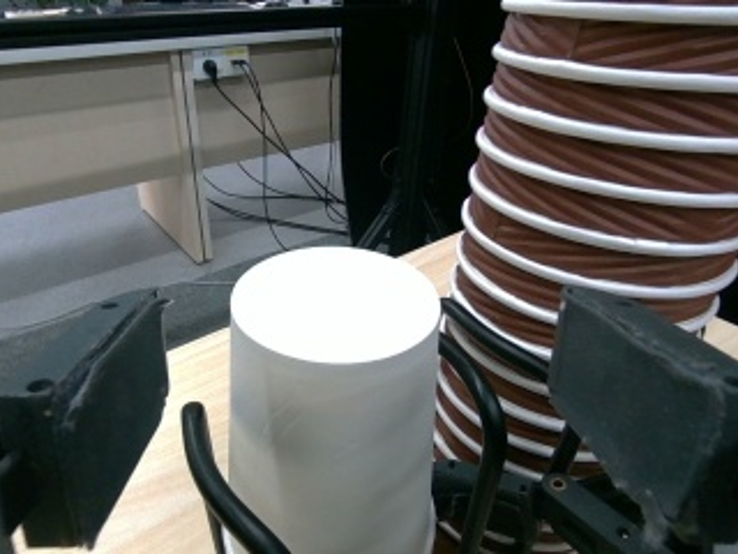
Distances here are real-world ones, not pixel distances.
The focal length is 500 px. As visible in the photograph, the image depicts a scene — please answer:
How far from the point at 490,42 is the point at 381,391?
4.321ft

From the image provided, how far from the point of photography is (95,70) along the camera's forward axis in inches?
47.67

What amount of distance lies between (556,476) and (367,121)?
1.275 meters

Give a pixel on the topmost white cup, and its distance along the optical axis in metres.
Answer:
(333, 382), 0.112 metres

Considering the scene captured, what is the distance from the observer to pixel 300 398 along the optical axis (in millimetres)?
115

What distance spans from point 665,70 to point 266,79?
156.6 cm

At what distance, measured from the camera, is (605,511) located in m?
0.158

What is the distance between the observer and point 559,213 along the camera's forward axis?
0.151m

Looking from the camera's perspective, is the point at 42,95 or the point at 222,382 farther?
the point at 42,95

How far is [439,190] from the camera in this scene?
1.435 metres

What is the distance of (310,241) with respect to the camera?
1.849m

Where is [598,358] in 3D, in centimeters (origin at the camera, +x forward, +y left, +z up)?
(9.1, -4.0, -1.4)

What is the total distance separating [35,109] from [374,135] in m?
0.866

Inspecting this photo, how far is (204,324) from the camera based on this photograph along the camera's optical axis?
1.397 m

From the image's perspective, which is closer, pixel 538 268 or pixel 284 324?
pixel 284 324

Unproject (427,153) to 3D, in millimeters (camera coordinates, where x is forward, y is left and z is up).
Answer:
(1350, -153, 327)

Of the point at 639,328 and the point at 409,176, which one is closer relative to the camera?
the point at 639,328

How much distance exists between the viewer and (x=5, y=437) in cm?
6.0
